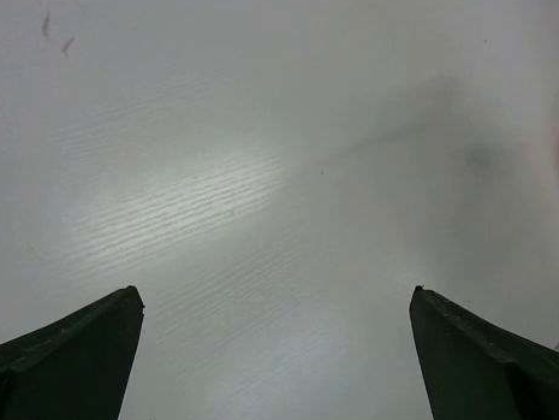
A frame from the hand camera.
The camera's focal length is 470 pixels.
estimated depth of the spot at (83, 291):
12.1in
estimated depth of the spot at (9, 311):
11.2in
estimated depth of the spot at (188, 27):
14.9in
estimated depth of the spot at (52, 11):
12.9in
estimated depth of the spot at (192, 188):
14.1in
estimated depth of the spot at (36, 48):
12.5in
